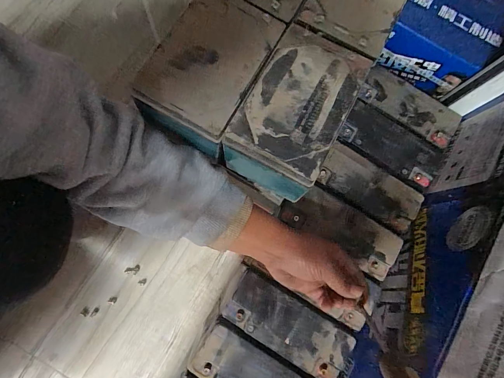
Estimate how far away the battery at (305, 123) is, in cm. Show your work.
Endpoints: (327, 40), (256, 185)
True size ≈ 18.1 cm
Size in pixels = sqrt((327 - 256)^2 + (185 - 40)^2) = 161 px
Focal length ≈ 290 px
Depth = focal length * true size / size in pixels = 290 * 18.1 / 161 = 32.6 cm
